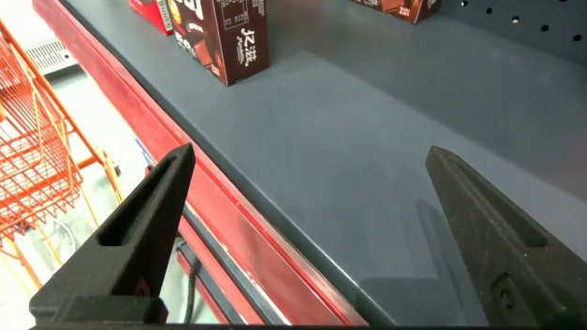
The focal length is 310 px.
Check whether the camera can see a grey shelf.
yes

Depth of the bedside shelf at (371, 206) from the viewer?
I can't see the bedside shelf here.

